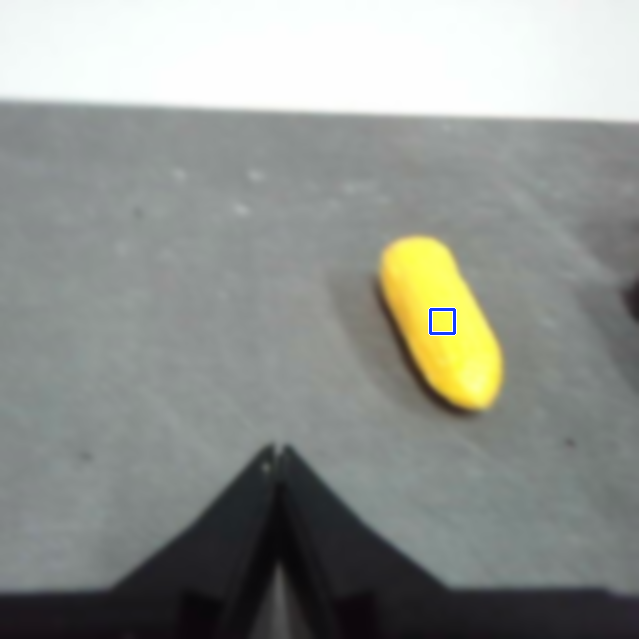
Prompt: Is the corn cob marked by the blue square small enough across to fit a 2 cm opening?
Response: No.

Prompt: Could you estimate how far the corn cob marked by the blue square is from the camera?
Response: 31.5 cm.

